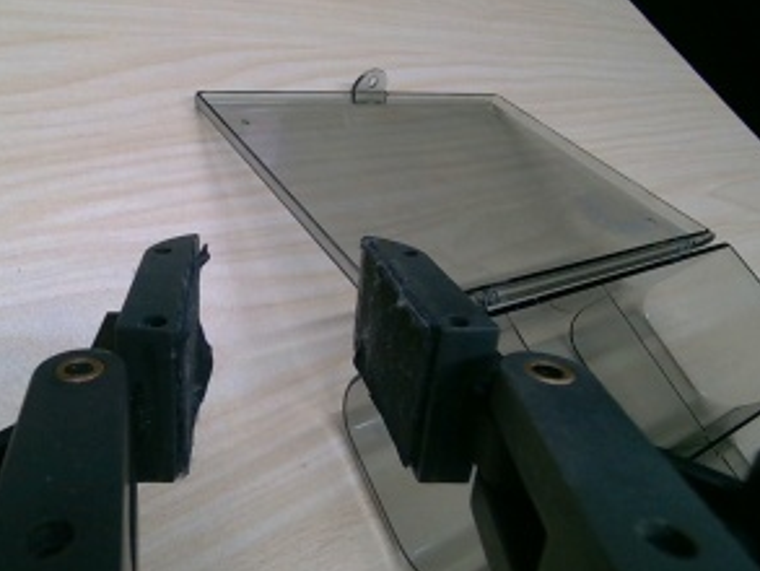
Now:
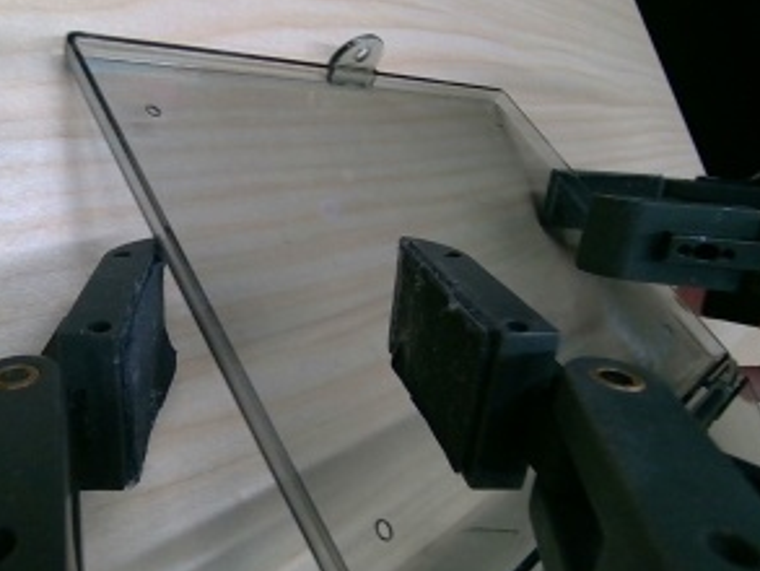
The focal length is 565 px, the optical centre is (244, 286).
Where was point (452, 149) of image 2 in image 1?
[459, 135]
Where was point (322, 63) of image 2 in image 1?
[346, 90]
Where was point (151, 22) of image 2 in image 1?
[238, 84]
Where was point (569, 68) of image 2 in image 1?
[570, 75]
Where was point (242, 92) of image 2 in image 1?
[297, 114]
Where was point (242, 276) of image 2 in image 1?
[310, 208]
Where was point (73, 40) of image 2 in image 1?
[201, 95]
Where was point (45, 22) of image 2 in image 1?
[183, 91]
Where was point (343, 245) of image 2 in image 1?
[378, 193]
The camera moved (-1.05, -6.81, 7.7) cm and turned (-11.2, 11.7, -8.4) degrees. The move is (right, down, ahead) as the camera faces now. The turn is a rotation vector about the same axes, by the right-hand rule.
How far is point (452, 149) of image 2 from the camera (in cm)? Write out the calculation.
Same point in image 1: (459, 135)
Lens distortion: small
Corrected for the turn = (459, 135) rotated by (11.2, -11.7, 8.4) degrees = (372, 48)
Shift in y = 48 − 149 = -101 px
Pixels from centre = 48 − 286 = -238 px
Depth = (focal length × move down − pixels from centre × move ahead) / shift = (565 × (-6.81) − (-238) × 7.7) / (-101) = (-3847.65 − (-1832.6)) / (-101) = -2015.05 / (-101) = 20.0 cm
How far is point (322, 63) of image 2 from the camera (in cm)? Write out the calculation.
Same point in image 1: (346, 90)
Lens distortion: small
Corrected for the turn = (346, 90) rotated by (11.2, -11.7, 8.4) degrees = (271, -28)
Shift in y = -28 − 63 = -91 px
Pixels from centre = -28 − 286 = -314 px
Depth = (focal length × move down − pixels from centre × move ahead) / shift = (565 × (-6.81) − (-314) × 7.7) / (-91) = (-3847.65 − (-2417.8)) / (-91) = -1429.85 / (-91) = 15.7 cm
